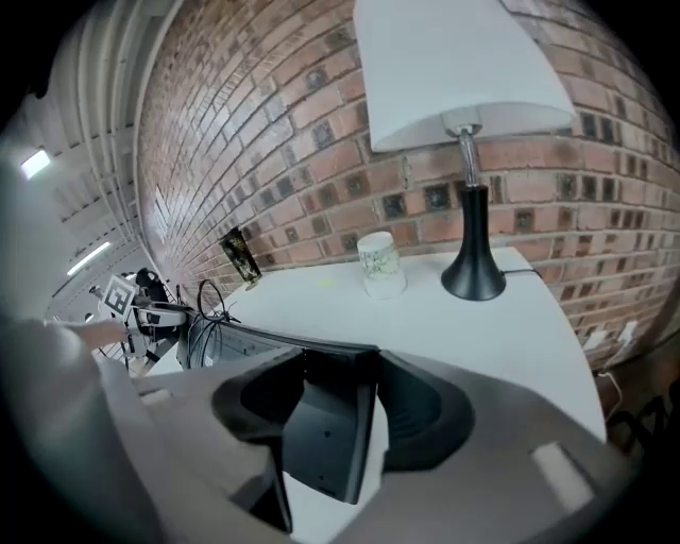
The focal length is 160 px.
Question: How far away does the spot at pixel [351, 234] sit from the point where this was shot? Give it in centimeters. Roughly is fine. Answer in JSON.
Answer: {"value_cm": 36}

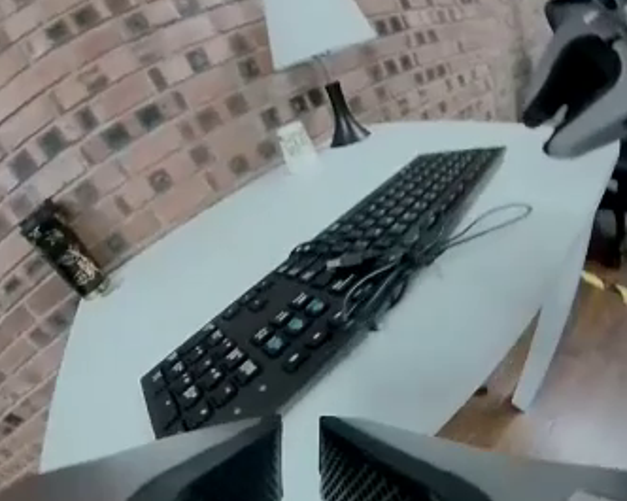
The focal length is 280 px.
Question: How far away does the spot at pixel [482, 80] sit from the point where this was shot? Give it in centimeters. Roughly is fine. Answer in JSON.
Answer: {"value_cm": 103}

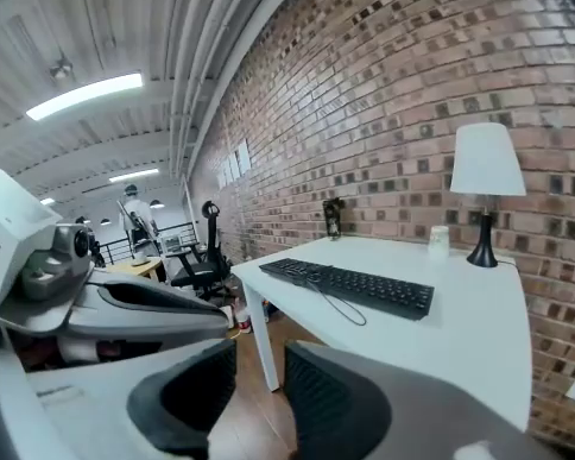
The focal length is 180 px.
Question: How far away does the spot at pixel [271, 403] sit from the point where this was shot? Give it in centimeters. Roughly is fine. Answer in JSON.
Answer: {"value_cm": 70}

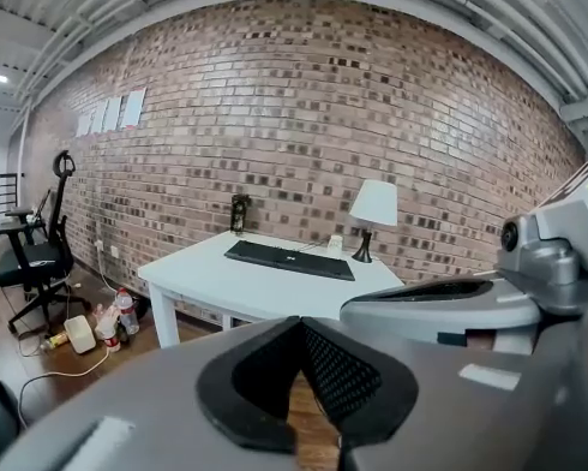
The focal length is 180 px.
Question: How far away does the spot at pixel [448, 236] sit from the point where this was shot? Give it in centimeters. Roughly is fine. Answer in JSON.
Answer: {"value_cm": 85}

